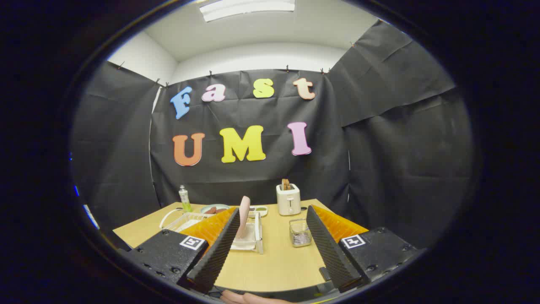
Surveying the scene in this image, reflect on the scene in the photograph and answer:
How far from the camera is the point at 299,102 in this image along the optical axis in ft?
3.596

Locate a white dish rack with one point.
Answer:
(253,238)

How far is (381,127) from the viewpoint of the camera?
65.3cm

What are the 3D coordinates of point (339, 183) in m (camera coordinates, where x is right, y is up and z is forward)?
(0.555, -0.271, 1.028)

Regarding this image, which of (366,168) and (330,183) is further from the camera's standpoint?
(330,183)

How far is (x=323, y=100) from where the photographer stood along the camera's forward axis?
1.104m

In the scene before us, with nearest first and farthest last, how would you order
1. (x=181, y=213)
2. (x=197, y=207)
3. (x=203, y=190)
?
(x=181, y=213)
(x=197, y=207)
(x=203, y=190)

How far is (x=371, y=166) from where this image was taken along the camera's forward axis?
0.781 meters

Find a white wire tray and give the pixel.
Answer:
[184,220]

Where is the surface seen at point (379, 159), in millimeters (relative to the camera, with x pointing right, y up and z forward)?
(701, -30, 704)

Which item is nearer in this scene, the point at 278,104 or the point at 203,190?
the point at 203,190

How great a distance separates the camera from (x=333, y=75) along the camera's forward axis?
3.348ft

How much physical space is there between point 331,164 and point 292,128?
1.524ft

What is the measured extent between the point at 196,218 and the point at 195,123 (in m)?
0.844

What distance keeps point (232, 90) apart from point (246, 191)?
0.992 m

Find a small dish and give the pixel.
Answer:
(257,209)

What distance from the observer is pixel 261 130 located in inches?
41.13

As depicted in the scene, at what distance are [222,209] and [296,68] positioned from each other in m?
1.596

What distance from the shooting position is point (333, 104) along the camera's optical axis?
1.102 m

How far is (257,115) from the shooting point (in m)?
1.051

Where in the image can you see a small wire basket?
[300,233]

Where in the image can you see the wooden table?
(274, 266)

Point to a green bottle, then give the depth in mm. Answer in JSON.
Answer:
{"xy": [184, 198], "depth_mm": 668}
